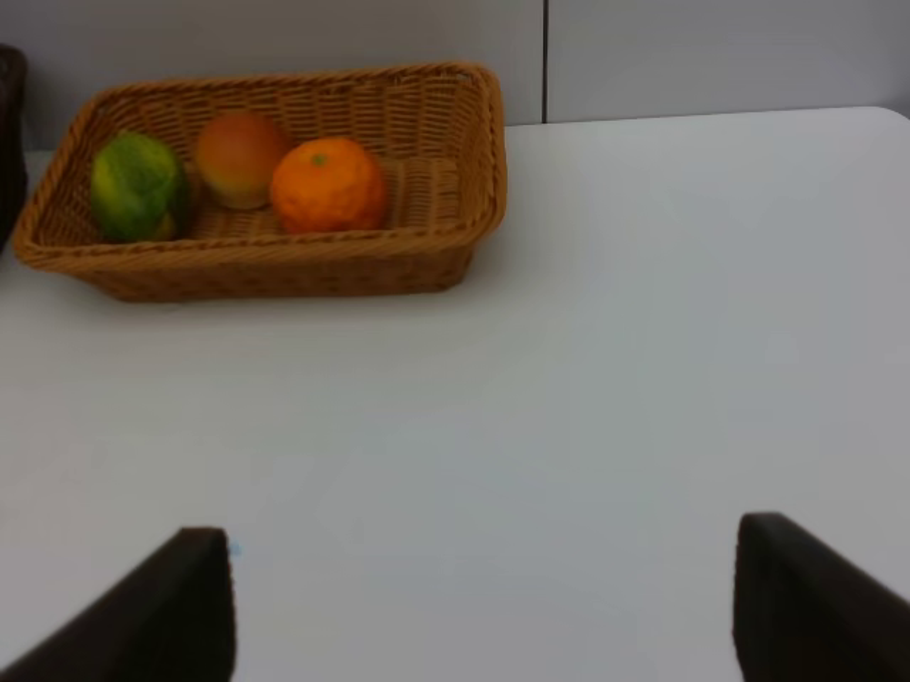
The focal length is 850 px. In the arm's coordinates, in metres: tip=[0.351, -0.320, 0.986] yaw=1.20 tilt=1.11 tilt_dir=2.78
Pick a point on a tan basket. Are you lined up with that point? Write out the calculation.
Tan basket: pixel (270, 263)
Where the gripper would land, going straight down: below the picture
Offset right in the picture ≈ -0.117 m
Offset up in the picture ≈ 0.311 m
Picture right, in the arm's axes = (cos(yaw), sin(yaw)) = (cos(1.20), sin(1.20)) = (0.362, 0.932)
Picture up, in the arm's axes = (-sin(yaw), cos(yaw)) = (-0.932, 0.362)
Move = offset right · picture right + offset up · picture up = -0.117 · (0.362, 0.932) + 0.311 · (-0.932, 0.362) = (-0.332, 0.004) m
New position = tip + move = (0.351, -0.320) + (-0.332, 0.004) = (0.019, -0.316) m
Distance to move = √((-0.332)² + 0.004²) = 0.332 m
Lined up (within 0.02 m)? 0.332 ≥ 0.02, so no
